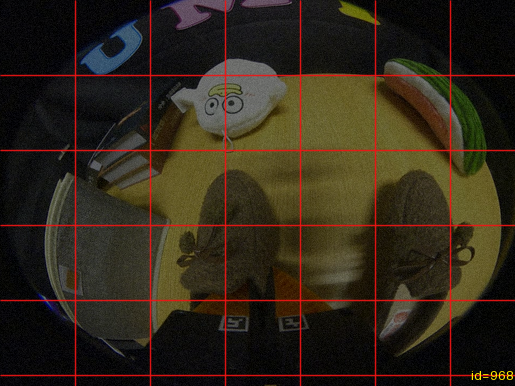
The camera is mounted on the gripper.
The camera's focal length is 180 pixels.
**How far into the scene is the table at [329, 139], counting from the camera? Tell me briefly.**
Depth: 9.3 inches.

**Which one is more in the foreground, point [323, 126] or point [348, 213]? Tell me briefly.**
Point [348, 213] sits closer.

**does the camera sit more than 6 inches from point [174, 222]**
yes

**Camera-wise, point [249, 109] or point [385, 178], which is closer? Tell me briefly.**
That would be point [385, 178].

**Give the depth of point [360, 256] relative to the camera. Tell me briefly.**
Looks like 5.9 inches.

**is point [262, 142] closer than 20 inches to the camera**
yes

